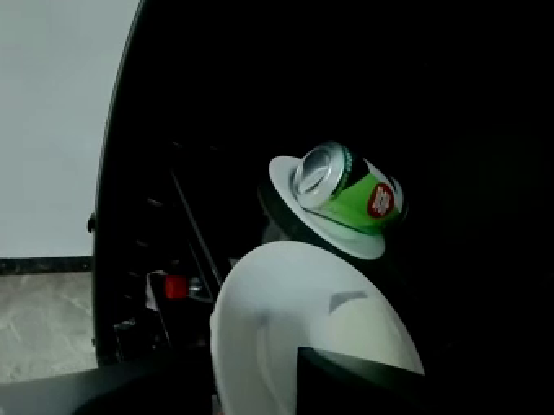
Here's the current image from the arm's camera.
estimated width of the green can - 6.1 cm.
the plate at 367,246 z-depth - 22.4 cm.
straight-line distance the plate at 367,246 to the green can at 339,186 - 7.0 cm.
